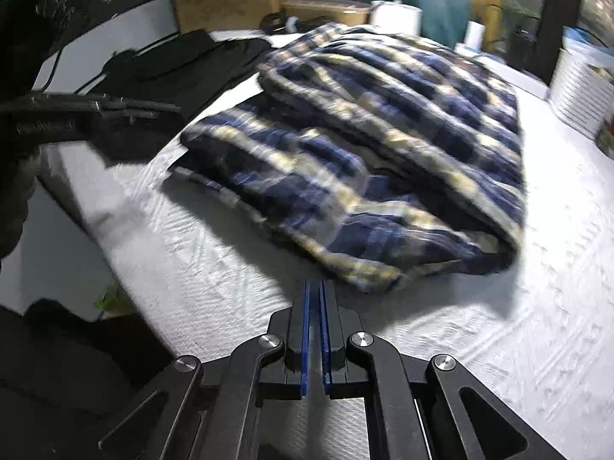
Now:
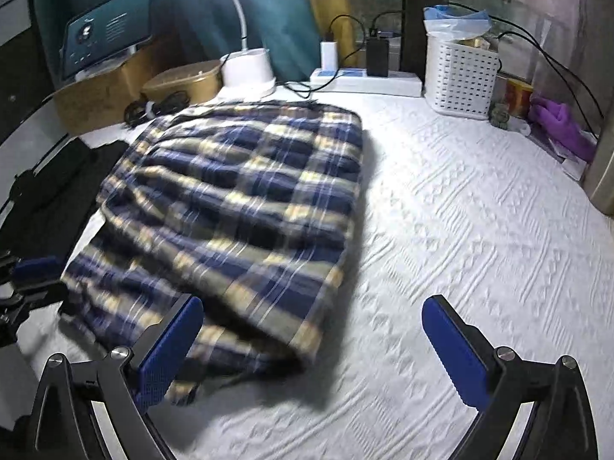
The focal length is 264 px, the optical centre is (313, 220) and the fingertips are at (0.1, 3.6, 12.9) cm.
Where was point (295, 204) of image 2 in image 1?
[484, 134]
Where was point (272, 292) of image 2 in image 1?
[485, 190]
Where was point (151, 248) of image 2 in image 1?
[351, 118]
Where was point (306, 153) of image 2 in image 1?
[482, 101]
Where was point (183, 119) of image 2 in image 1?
[364, 31]
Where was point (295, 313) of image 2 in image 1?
[506, 212]
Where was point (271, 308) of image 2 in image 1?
[490, 201]
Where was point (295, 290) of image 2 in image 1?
[498, 197]
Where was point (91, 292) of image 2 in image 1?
[242, 142]
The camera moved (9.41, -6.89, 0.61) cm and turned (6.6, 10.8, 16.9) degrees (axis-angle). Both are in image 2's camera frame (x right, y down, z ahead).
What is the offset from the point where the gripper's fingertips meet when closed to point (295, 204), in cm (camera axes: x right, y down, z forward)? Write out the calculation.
Same point in image 1: (484, 134)
Lens distortion: too large to triangulate
Estimated depth ≈ 19.7 cm
Right of the camera = (x − centre x) × depth ÷ focal length = (295 − 313) × 19.7 ÷ 264 = -1.3 cm
Down from the camera = (y − centre y) × depth ÷ focal length = (204 − 220) × 19.7 ÷ 264 = -1.2 cm
From the fingertips = (right, down, depth) − fingertips = (-1.3, -1.2, 19.7) − (0.1, 3.6, 12.9) = (-1.4, -4.8, 6.8) cm
Between the fingers? no
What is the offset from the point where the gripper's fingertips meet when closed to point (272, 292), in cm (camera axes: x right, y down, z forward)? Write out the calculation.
Same point in image 1: (485, 190)
Lens distortion: too large to triangulate
Estimated depth ≈ 14.7 cm
Right of the camera = (x − centre x) × depth ÷ focal length = (272 − 313) × 14.7 ÷ 264 = -2.3 cm
Down from the camera = (y − centre y) × depth ÷ focal length = (292 − 220) × 14.7 ÷ 264 = 4.0 cm
From the fingertips = (right, down, depth) − fingertips = (-2.3, 4.0, 14.7) − (0.1, 3.6, 12.9) = (-2.4, 0.4, 1.8) cm
Between the fingers? no
